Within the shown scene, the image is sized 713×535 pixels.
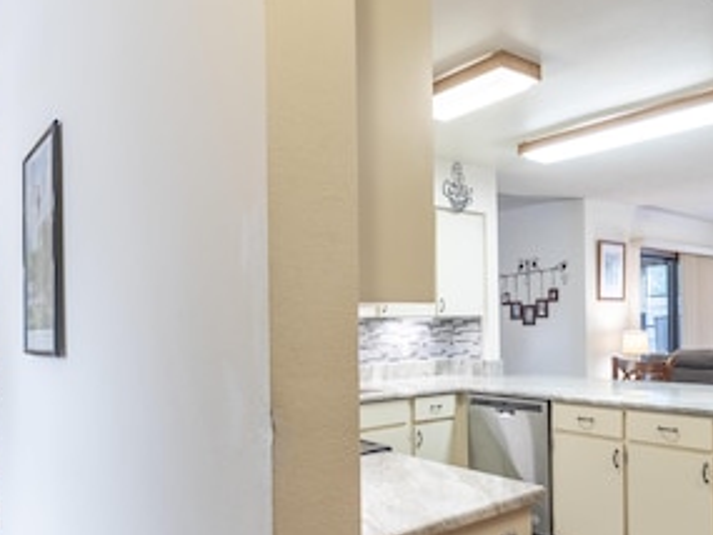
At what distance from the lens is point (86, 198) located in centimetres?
171

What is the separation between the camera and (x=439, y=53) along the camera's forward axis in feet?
9.65

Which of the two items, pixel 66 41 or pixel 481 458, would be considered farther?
pixel 481 458

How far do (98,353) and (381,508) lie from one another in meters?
0.83

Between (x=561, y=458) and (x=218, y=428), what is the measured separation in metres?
2.69

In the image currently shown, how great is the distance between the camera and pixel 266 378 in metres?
0.93

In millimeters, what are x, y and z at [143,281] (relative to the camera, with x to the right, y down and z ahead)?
(-451, 35, 1345)

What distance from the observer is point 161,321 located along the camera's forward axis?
1.26 meters

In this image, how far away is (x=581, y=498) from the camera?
10.4 feet

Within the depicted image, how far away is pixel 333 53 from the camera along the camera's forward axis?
1017 mm

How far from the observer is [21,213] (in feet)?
7.77

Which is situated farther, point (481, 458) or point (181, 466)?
point (481, 458)

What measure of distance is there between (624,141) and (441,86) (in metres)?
1.50

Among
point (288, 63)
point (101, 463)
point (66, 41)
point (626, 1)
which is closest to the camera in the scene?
point (288, 63)

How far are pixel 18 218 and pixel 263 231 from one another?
1.87m

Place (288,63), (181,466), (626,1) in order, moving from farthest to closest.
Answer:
(626,1), (181,466), (288,63)

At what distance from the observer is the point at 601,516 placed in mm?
3060

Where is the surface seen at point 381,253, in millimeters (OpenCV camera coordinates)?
(49, -22, 1241)

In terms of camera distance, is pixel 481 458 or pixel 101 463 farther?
pixel 481 458

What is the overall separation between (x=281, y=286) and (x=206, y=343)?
0.24 meters

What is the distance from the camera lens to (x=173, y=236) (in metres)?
1.22

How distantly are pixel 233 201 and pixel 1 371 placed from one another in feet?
7.59

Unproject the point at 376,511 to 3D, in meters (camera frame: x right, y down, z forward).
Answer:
(0.04, 0.51, 1.28)
